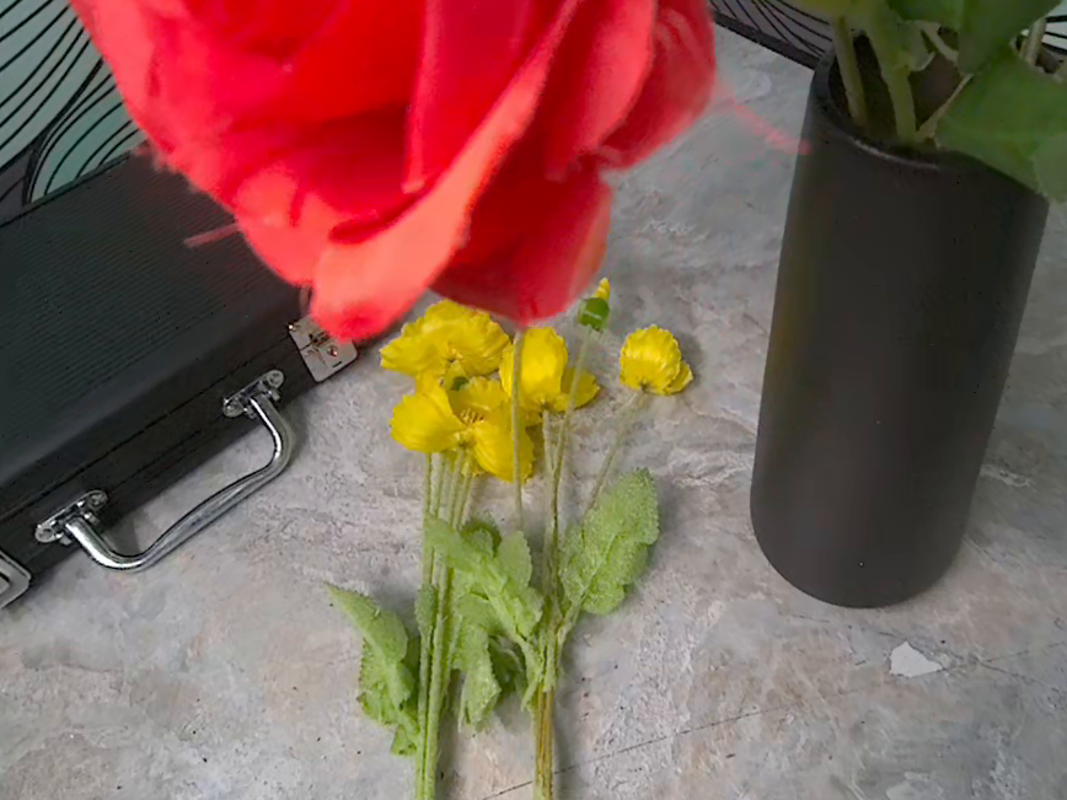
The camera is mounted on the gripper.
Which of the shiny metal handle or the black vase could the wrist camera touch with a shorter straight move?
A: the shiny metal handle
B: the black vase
B

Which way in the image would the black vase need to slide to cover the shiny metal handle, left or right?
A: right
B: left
B

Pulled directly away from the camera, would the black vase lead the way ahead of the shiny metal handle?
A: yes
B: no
B

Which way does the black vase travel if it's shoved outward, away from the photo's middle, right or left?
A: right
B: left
A

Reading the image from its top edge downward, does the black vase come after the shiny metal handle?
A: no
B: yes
A

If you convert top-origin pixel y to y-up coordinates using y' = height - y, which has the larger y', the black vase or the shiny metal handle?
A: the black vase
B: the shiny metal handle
A

